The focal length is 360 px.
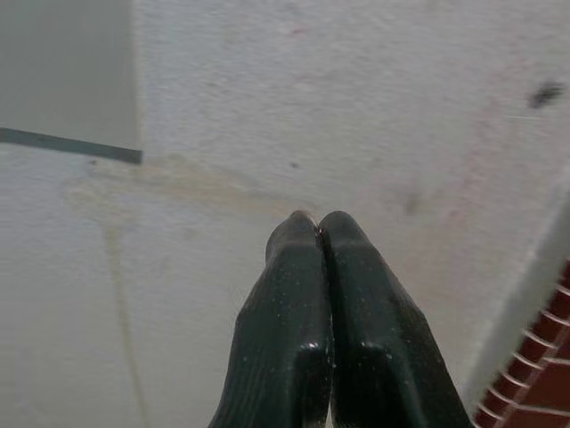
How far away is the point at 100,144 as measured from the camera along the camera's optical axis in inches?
8.84

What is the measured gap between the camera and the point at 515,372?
25.1cm

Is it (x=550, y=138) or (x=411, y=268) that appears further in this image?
(x=411, y=268)

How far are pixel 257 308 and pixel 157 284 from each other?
0.769 feet

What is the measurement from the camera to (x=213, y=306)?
27.7cm

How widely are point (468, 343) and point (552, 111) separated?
0.169m

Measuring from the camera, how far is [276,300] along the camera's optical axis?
0.204ft

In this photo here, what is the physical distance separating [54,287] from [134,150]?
14.9cm

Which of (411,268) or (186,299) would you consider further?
(186,299)

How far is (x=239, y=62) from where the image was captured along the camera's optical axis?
19.4 centimetres

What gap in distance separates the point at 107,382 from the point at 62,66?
0.282m

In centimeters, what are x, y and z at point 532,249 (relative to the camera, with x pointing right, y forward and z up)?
(15.5, 22.6, -2.5)

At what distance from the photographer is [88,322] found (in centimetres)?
30.3

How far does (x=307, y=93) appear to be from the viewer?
0.197m

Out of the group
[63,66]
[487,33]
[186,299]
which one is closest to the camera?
[487,33]

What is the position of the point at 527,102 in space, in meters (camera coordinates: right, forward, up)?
(0.126, 0.187, 0.056)

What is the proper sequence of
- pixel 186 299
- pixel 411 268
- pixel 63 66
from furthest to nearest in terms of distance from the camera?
1. pixel 186 299
2. pixel 411 268
3. pixel 63 66

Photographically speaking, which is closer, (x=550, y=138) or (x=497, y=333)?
(x=550, y=138)

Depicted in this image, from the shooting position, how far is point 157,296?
0.279 metres

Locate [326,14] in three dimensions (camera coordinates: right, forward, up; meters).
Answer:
(0.020, 0.179, 0.097)

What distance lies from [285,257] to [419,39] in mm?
159

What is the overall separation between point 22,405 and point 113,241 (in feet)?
0.852

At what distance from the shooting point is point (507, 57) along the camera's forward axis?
7.06 inches
